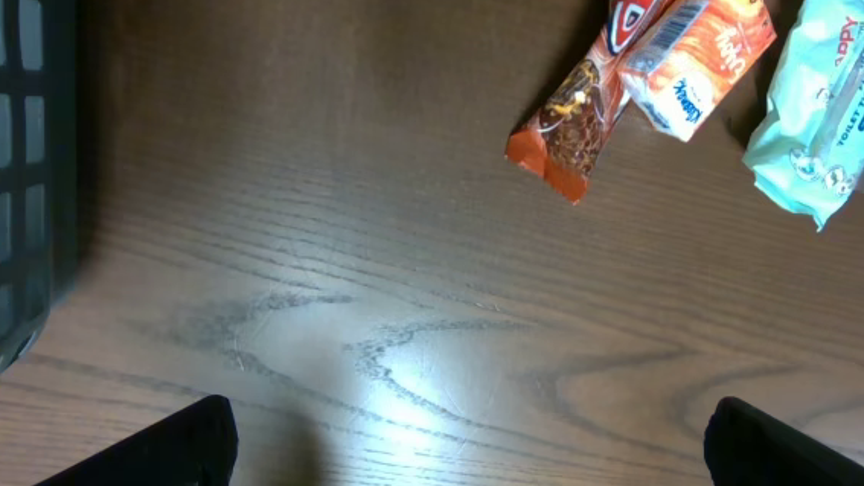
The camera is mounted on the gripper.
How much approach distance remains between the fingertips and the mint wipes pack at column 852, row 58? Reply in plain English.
In the pointing direction, the distance still to close between the jaws and the mint wipes pack at column 852, row 58 is 197 mm.
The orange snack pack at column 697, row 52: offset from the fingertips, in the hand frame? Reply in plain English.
The fingertips will meet the orange snack pack at column 697, row 52 after a gripper-frame move of 110 mm to the right, 53 mm up and 184 mm forward.
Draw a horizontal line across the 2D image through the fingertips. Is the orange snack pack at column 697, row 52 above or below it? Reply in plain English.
The orange snack pack at column 697, row 52 appears above the fingertips in the 2D image.
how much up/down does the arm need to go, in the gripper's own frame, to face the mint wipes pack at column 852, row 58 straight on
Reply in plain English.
Looking through the wrist camera, the vertical separation between the gripper's forward line and the mint wipes pack at column 852, row 58 is 49 mm up.
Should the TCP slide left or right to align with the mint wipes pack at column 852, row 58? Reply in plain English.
The mint wipes pack at column 852, row 58 is positioned to the gripper's right.
